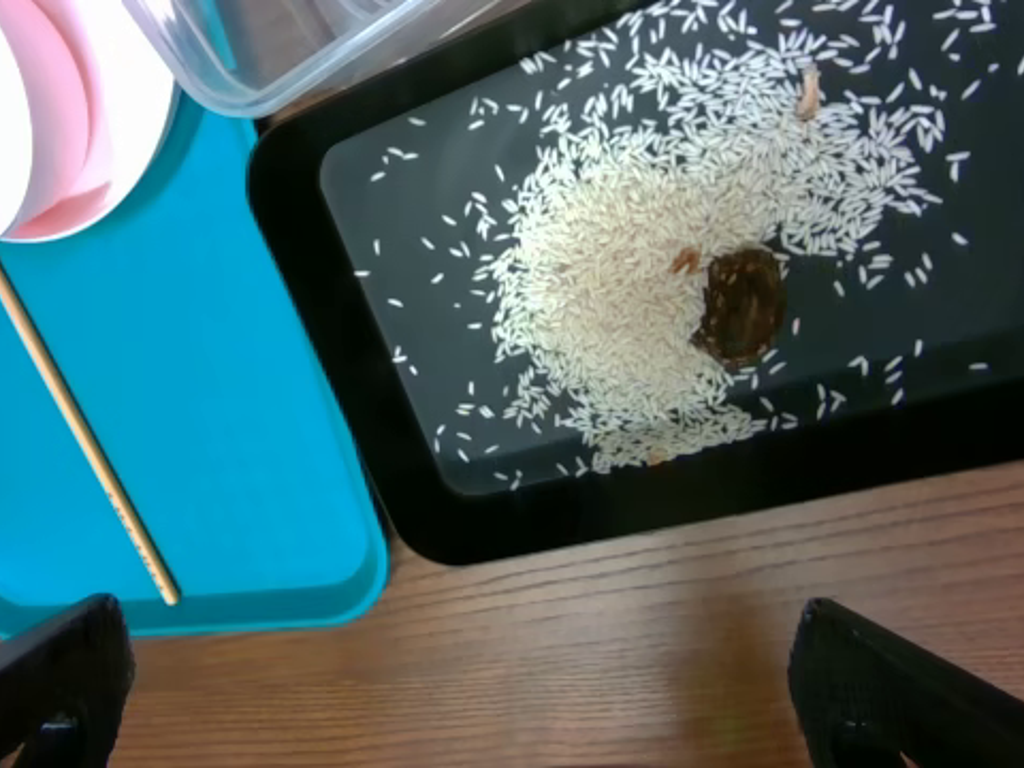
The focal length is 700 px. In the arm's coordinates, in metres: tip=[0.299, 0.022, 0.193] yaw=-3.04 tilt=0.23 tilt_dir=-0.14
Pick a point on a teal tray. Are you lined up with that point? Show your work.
Teal tray: pixel (156, 299)
Spot straight below the gripper: (569, 291)
Offset right in the picture ≈ -0.191 m
Offset up in the picture ≈ -0.016 m
Picture right, in the arm's axes = (cos(yaw), sin(yaw)) = (cos(-3.04), sin(-3.04)) = (-0.995, -0.101)
Picture up, in the arm's axes = (-sin(yaw), cos(yaw)) = (0.101, -0.995)
Move = offset right × picture right + offset up × picture up = -0.191 × (-0.995, -0.101) + (-0.016) × (0.101, -0.995) = (0.188, 0.035) m
Goal = tip + move = (0.299, 0.022) + (0.188, 0.035) = (0.487, 0.057) m
Distance to move = √(0.188² + 0.035²) = 0.191 m
Lined up (within 0.02 m)? 0.191 ≥ 0.02, so no
